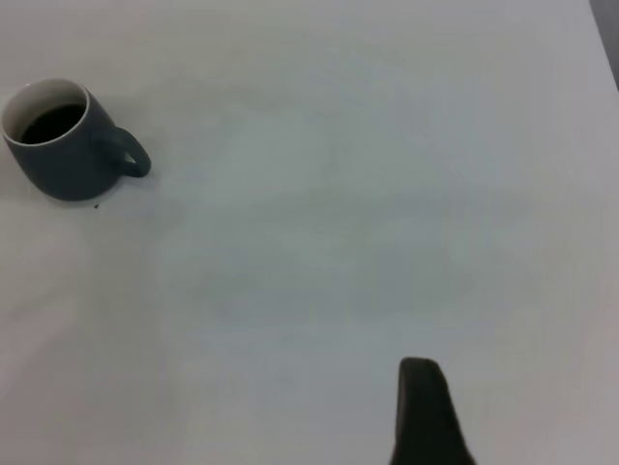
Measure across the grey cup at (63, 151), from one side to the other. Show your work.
Real size ≈ 9.2 cm
Edge pixels: (32, 183), (105, 110)
Size in the image = sqrt((105 - 32)^2 + (183 - 110)^2) = 103 px
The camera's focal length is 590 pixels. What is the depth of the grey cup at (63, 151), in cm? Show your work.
Depth = focal length * real size / size in the image = 590 * 9.2 / 103 = 52.7 cm
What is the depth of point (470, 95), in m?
0.604
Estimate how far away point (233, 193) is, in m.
0.558
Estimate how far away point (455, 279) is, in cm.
50.7
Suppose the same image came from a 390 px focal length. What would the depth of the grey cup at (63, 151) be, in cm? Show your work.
Depth = focal length * real size / size in the image = 390 * 9.2 / 103 = 34.8 cm
